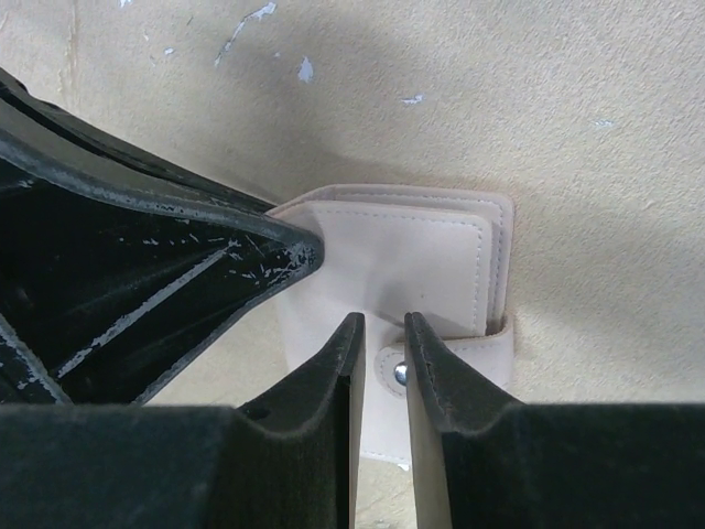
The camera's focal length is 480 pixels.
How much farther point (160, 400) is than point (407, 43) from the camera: 12 centimeters.
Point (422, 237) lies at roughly 14 centimeters from the camera.
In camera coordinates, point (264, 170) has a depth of 18 centimeters.
